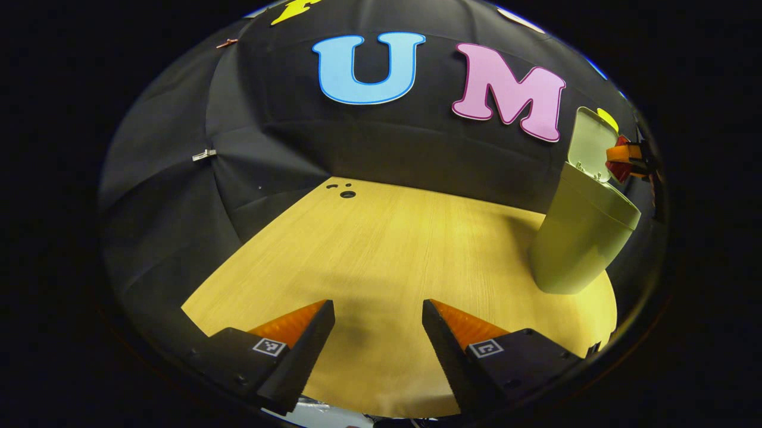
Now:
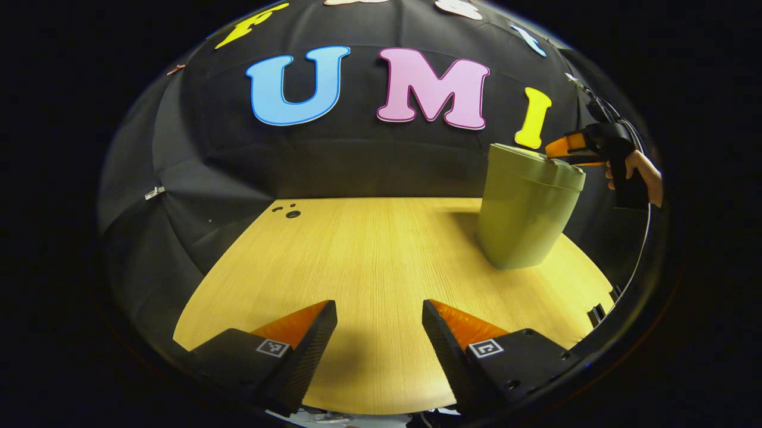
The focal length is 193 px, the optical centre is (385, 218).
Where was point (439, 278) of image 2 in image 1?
[486, 289]
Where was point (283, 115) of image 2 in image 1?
[353, 93]
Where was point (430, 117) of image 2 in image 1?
[506, 120]
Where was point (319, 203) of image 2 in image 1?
[376, 188]
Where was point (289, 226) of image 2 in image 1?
[342, 205]
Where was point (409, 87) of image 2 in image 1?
[488, 85]
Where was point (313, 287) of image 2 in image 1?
[357, 275]
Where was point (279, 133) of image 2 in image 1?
[346, 111]
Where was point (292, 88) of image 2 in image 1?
[363, 68]
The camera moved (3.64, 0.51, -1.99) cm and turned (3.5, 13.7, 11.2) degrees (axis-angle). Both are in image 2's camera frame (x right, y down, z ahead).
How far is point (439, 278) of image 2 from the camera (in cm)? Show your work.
Same point in image 1: (486, 289)
Lens distortion: too large to triangulate
Depth by eye ≈ 38.4 cm
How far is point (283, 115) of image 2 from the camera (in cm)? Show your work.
Same point in image 1: (353, 93)
Lens distortion: too large to triangulate
Depth by eye ≈ 44.7 cm
